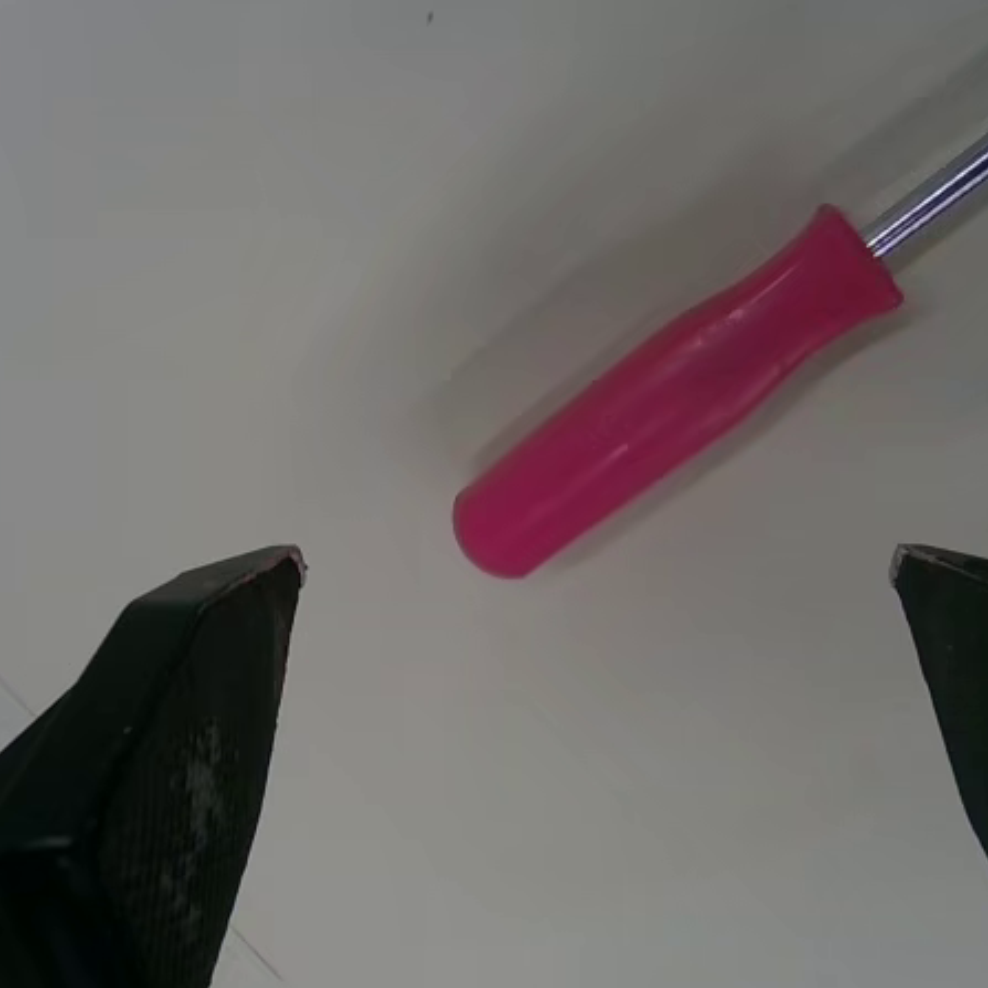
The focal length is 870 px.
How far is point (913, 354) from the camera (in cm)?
13.9
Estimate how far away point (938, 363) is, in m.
0.138
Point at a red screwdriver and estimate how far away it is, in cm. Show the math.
Position in the image: (706, 370)
Endpoints: (817, 214), (887, 310)
Span in pixels = sqrt((887 - 817)^2 + (310 - 214)^2) = 119 px
True span: about 1.8 cm
Distance from the camera = focal length * true span / span in pixels = 870 * 1.8 / 119 = 13.2 cm
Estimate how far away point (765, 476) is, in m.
0.154
